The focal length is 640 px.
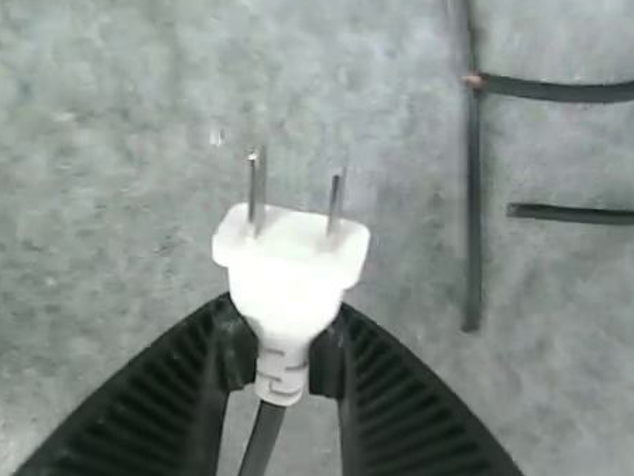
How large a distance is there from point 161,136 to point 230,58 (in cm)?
2.7

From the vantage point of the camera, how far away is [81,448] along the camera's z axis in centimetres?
8.7

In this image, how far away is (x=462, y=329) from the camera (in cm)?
20.0

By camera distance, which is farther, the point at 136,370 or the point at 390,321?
the point at 390,321

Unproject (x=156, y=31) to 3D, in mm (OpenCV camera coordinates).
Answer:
(-39, -50, 152)

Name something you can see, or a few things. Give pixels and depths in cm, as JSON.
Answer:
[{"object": "white two-prong plug", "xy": [288, 253], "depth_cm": 11.8}]

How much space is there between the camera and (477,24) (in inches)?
6.16

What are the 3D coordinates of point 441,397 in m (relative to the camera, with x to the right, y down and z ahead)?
(0.019, 0.025, 0.101)

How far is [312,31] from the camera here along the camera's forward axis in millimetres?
154

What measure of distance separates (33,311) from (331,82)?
10.8 centimetres

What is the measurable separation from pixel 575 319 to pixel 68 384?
0.516ft

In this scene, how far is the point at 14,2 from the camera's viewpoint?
14.6 centimetres

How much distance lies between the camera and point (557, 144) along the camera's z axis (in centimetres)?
17.3

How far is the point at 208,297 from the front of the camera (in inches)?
7.40

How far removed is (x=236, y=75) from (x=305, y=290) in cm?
6.7

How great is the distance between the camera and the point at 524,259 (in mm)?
190

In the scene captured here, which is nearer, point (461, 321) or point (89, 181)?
point (89, 181)

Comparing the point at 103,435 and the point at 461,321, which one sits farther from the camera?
the point at 461,321
